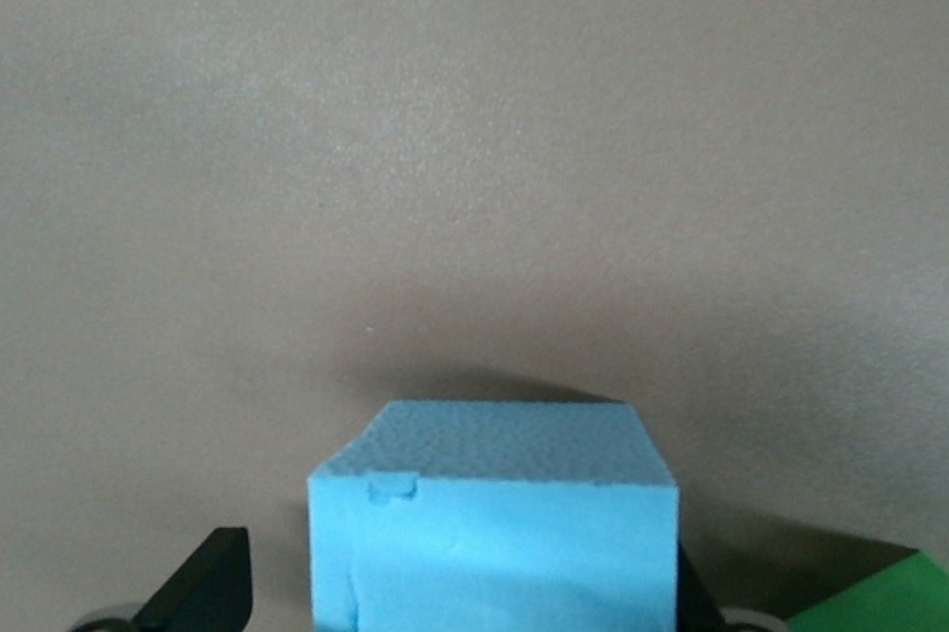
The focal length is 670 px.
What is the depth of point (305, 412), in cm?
16.6
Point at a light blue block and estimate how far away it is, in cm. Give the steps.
Position in the image: (493, 538)
Edge pixels: (312, 563), (676, 563)
Span in the image = 676 − 312 = 364 px
Physical span ≈ 5.7 cm
Depth = focal length × physical span / span in the image = 670 × 5.7 / 364 = 10.5 cm
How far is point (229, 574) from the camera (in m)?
0.140
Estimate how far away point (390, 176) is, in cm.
15.7
